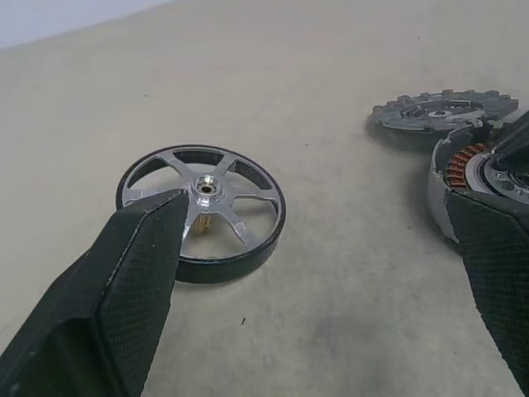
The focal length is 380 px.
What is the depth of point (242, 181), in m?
0.24
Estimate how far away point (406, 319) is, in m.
0.17
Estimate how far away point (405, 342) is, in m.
0.16
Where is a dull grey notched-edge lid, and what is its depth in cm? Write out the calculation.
Position in the image: (445, 111)
Edge pixels: (372, 120), (517, 101)
Size in the image = √((517 - 372)² + (120 - 101)²) = 146 px
Physical size ≈ 10.4 cm
Depth = focal length · physical size / size in the image = 380 · 10.4 / 146 = 27.1 cm
